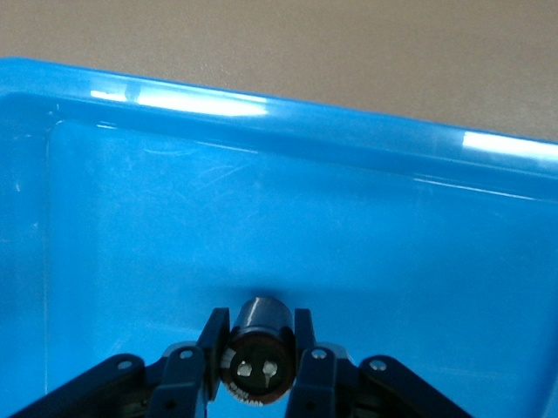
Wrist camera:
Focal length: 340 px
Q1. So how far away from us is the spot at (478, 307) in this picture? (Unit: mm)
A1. 176 millimeters

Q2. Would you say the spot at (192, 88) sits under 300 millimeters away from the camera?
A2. Yes

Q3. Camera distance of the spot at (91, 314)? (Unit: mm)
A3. 193 millimeters

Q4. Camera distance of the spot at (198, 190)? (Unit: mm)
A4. 173 millimeters

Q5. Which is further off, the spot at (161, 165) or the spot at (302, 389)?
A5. The spot at (161, 165)

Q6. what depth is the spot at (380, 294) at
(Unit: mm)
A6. 178 millimeters

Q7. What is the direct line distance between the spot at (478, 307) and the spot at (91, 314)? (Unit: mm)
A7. 213 millimeters

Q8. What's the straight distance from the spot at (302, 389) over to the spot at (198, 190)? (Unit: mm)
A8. 112 millimeters

